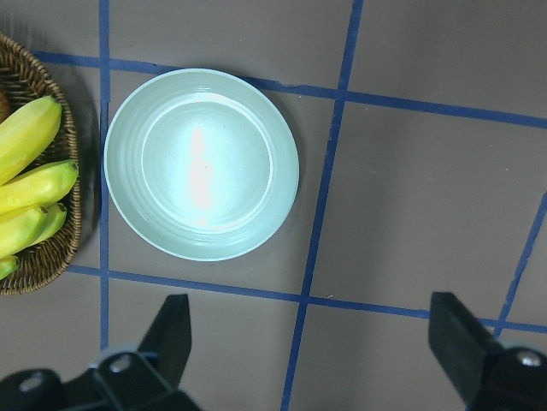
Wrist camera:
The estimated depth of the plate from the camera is 416 mm.
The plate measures 194 mm across.
